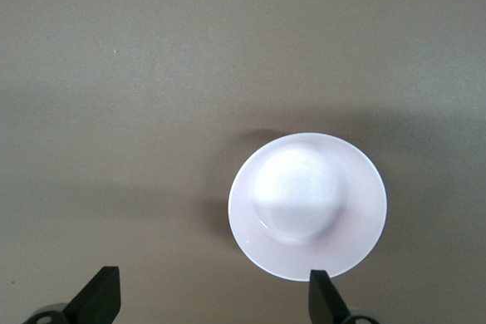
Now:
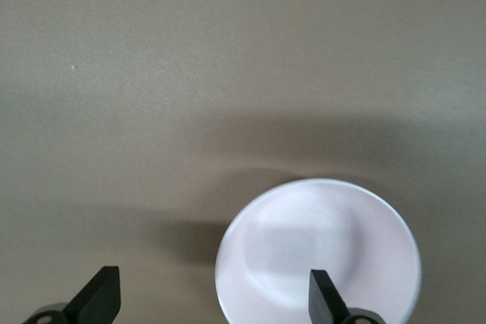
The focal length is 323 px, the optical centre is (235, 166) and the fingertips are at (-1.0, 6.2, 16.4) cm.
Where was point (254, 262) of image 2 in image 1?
[260, 209]
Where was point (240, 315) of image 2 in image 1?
[251, 249]
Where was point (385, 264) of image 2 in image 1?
[363, 206]
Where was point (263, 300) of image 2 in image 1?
[268, 237]
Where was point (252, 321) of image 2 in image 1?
[261, 253]
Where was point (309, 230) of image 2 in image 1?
[304, 183]
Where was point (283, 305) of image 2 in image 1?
[284, 241]
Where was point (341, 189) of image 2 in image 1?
[328, 149]
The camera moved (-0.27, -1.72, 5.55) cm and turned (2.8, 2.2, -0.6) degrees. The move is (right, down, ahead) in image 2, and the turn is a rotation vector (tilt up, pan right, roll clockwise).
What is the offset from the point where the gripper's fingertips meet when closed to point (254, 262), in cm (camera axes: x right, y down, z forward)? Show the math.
Match in image 1: (260, 209)
Lens distortion: small
Without the rotation = (260, 209) rotated by (-2.8, -2.2, 0.6) degrees = (247, 225)
Shift in y = 225 - 262 = -37 px
Pixels from centre = 225 - 166 = 59 px
Depth = (focal length · move down - pixels from centre · move ahead) / shift = (323 · (-1.72) - 59 · 5.55) / (-37) = (-555.56 - 327.45) / (-37) = -883.01 / (-37) = 23.9 cm
Right of the camera = (x - centre x) · depth / focal length = (254 - 235) · 23.9 / 323 = 1.4 cm
Down from the camera = (y - centre y) · depth / focal length = (262 - 166) · 23.9 / 323 = 7.1 cm
From the fingertips = (right, down, depth) - fingertips = (1.4, 7.1, 23.9) - (-1.0, 6.2, 16.4) = (2.4, 0.9, 7.5) cm
Between the fingers? no
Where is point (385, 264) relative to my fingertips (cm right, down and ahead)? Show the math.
Match in image 1: (363, 206)
Lens distortion: small
Without the rotation = (363, 206) rotated by (-2.8, -2.2, 0.6) degrees = (349, 223)
Shift in y = 223 - 264 = -41 px
Pixels from centre = 223 - 166 = 57 px
Depth = (focal length · move down - pixels from centre · move ahead) / shift = (323 · (-1.72) - 57 · 5.55) / (-41) = (-555.56 - 316.35) / (-41) = -871.91 / (-41) = 21.3 cm
Right of the camera = (x - centre x) · depth / focal length = (385 - 235) · 21.3 / 323 = 9.9 cm
Down from the camera = (y - centre y) · depth / focal length = (264 - 166) · 21.3 / 323 = 6.5 cm
From the fingertips = (right, down, depth) - fingertips = (9.9, 6.5, 21.3) - (-1.0, 6.2, 16.4) = (10.9, 0.3, 4.9) cm
Between the fingers? no
